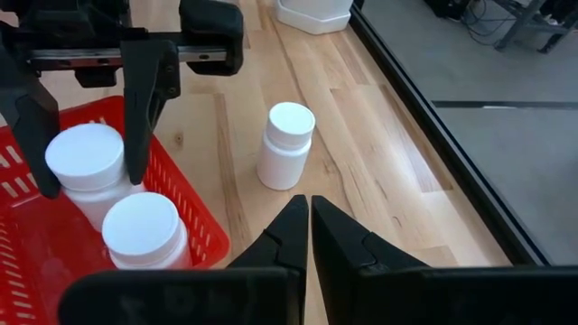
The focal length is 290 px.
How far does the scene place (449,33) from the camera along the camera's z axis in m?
2.797

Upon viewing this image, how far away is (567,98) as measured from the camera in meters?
2.365

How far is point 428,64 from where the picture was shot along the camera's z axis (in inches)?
91.25

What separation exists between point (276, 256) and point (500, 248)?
28.7cm

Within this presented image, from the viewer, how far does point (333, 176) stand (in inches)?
11.18

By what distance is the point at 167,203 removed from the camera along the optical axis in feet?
0.513

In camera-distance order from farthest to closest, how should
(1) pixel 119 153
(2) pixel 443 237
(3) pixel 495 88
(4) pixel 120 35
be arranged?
(3) pixel 495 88, (2) pixel 443 237, (4) pixel 120 35, (1) pixel 119 153

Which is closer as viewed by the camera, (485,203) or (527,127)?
(485,203)

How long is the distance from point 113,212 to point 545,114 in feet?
9.363

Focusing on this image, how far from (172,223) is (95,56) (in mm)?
112

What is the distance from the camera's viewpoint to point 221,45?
0.196 metres

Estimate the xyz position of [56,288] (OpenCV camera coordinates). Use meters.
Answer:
(-0.145, 0.080, 0.184)

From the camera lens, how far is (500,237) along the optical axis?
0.870 ft

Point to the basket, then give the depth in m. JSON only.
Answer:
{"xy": [56, 236], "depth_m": 0.203}

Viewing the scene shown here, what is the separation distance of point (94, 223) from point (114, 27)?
121mm

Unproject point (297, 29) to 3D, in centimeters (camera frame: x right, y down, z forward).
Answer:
(1.6, -20.8, 46.3)

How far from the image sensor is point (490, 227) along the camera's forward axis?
10.77 inches

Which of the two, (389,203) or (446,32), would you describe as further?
(446,32)
